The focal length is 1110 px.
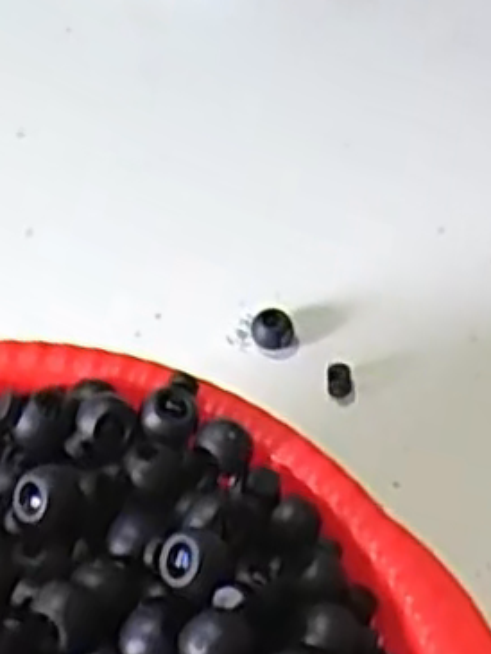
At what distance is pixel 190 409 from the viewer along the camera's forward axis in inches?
11.39

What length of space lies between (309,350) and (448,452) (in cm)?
6.4

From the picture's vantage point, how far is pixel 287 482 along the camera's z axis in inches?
11.26

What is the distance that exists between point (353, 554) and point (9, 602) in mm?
83

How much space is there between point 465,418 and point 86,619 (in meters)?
0.196

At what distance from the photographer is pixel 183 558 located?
256mm

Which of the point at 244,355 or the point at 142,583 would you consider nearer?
the point at 142,583

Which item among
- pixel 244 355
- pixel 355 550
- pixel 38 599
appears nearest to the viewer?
pixel 38 599

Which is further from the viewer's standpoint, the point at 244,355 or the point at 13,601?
the point at 244,355

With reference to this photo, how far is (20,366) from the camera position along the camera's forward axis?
30.9cm

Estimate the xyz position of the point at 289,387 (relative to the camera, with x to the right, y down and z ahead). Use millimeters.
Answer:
(16, 22, 413)

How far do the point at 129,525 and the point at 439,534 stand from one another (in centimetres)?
14.5

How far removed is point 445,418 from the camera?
407 mm

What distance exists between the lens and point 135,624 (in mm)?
251

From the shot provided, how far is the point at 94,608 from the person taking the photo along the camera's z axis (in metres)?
0.252

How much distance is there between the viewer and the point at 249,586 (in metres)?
0.259

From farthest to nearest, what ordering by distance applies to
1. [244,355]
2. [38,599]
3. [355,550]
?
[244,355]
[355,550]
[38,599]

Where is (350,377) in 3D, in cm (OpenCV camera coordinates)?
(3.9, 1.8, 41.2)

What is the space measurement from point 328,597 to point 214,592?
2.8cm

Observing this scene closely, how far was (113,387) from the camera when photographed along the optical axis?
304mm

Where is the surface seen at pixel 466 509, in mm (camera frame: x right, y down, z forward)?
(75, 62, 382)

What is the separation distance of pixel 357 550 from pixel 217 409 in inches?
2.19

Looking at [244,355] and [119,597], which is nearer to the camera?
[119,597]
